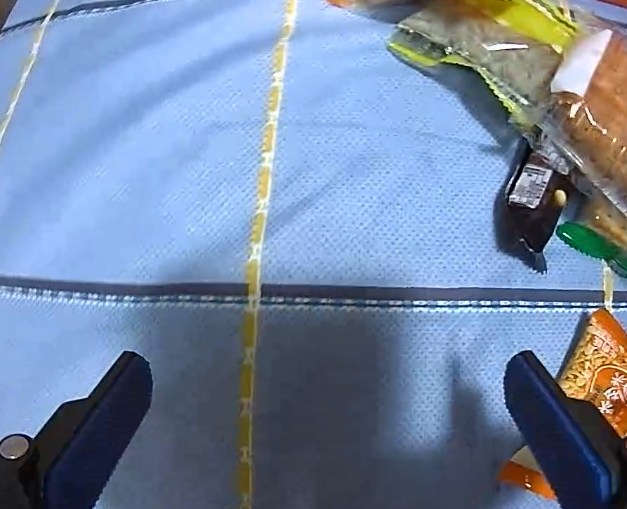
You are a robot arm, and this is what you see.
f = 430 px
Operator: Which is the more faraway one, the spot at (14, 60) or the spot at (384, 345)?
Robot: The spot at (14, 60)
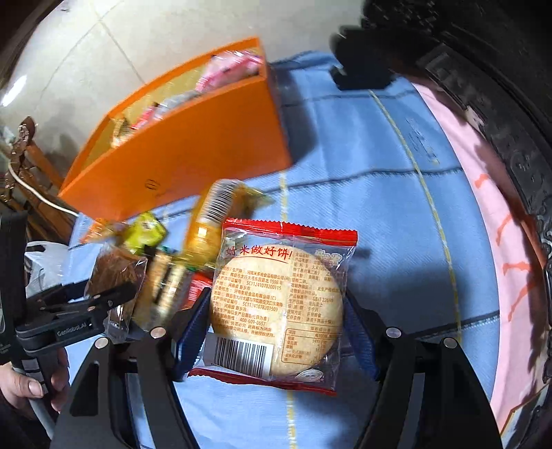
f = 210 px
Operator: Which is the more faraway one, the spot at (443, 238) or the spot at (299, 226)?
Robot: The spot at (443, 238)
